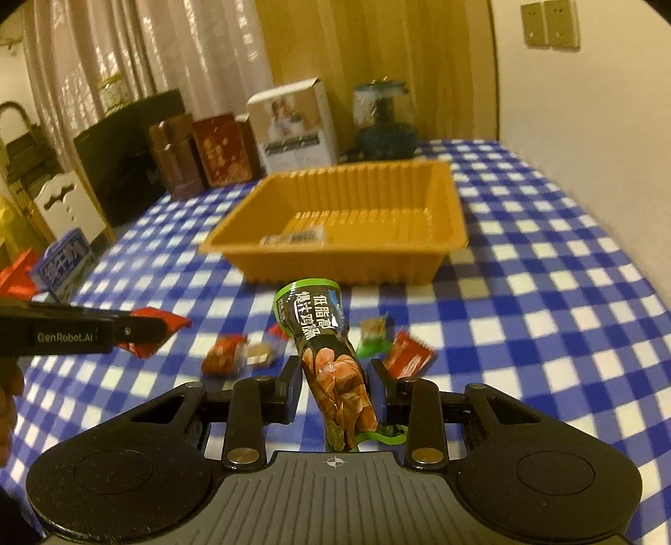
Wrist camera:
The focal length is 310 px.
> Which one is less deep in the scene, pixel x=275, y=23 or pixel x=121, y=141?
pixel x=275, y=23
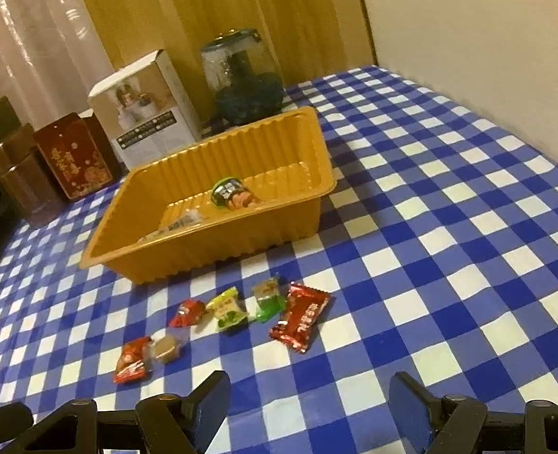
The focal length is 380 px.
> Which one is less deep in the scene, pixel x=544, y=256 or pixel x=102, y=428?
pixel x=102, y=428
